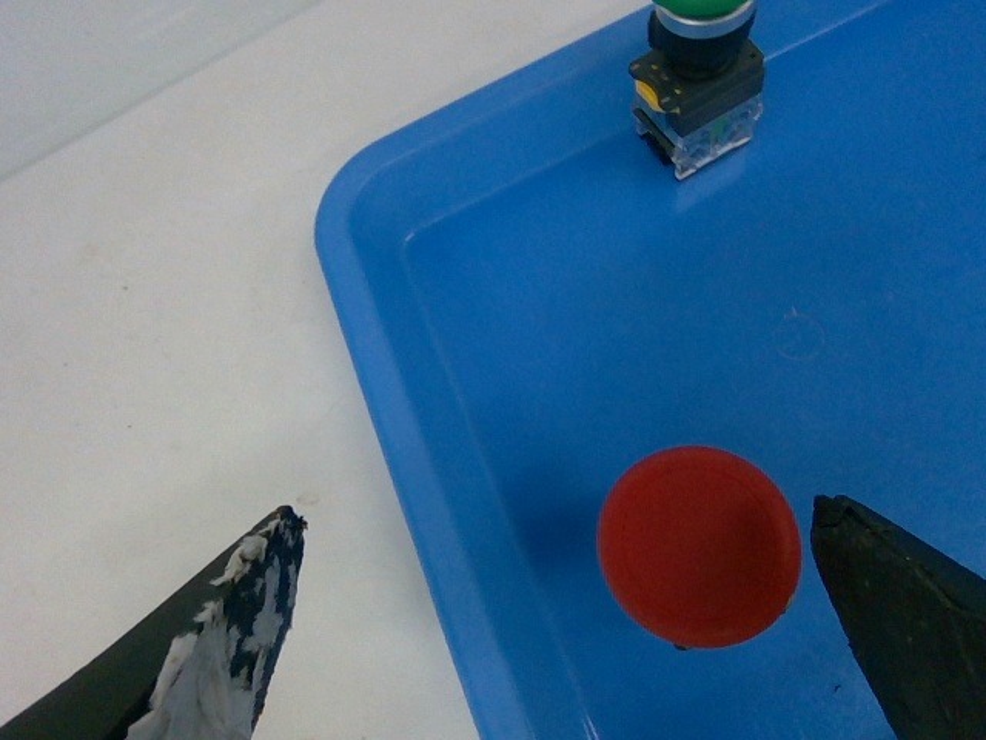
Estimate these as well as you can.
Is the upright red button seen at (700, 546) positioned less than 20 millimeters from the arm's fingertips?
no
